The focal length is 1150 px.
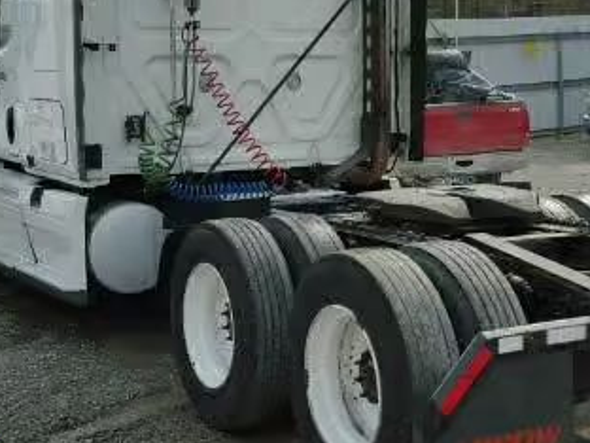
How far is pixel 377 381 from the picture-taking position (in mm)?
4240

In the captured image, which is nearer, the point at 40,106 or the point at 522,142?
the point at 40,106

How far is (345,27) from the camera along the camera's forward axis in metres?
7.35

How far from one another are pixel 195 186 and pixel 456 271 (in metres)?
2.94

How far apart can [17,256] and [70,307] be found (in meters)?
0.64

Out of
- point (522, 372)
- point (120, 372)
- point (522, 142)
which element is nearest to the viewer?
point (522, 372)

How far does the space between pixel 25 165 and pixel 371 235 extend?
3.03m

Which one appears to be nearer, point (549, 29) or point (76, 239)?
point (76, 239)

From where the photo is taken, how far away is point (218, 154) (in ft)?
23.0

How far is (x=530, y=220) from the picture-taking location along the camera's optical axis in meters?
5.37

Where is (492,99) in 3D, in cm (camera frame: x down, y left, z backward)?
(-168, -273, -1571)

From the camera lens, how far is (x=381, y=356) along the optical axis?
13.4 feet

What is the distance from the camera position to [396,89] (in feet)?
24.6

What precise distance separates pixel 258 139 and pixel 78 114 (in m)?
1.14

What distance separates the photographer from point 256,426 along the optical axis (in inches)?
207

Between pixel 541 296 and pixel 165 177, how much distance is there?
9.13ft

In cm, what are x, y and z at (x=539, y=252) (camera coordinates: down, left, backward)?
(15, -112, -522)

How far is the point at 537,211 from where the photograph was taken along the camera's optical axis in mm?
5359

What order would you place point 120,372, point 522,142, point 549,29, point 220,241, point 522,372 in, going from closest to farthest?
1. point 522,372
2. point 220,241
3. point 120,372
4. point 522,142
5. point 549,29

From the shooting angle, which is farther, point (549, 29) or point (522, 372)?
point (549, 29)

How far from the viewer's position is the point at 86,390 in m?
6.21

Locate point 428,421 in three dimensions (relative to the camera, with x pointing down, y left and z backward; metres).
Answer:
(0.66, -0.44, -3.82)

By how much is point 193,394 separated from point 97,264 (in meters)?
1.33
